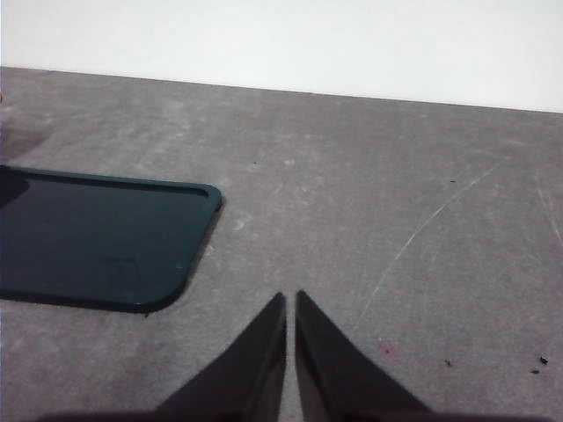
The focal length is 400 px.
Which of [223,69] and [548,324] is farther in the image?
[223,69]

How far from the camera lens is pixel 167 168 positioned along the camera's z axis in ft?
1.436

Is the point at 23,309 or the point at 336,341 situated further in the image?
the point at 23,309

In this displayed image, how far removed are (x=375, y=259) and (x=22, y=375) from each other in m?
0.249

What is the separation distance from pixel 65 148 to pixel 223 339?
1.121ft

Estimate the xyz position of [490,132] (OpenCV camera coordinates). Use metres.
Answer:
(0.292, -0.113, 0.577)

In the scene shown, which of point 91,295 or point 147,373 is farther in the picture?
point 91,295

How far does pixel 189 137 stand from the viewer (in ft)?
1.672

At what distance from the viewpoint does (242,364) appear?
0.265ft

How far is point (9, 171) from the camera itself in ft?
1.334

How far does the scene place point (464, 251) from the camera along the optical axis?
0.339 metres

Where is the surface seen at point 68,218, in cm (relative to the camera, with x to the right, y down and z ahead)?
(-19.2, 0.7, 34.7)

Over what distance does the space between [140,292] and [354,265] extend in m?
0.162

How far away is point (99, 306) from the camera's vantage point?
26.7 cm

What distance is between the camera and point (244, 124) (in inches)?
21.92

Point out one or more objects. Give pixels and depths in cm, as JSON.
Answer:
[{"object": "glossy black tray", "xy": [97, 237], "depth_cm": 32.6}]

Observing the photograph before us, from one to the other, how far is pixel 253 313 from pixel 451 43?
0.553 m

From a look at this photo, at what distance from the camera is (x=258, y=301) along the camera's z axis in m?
0.280
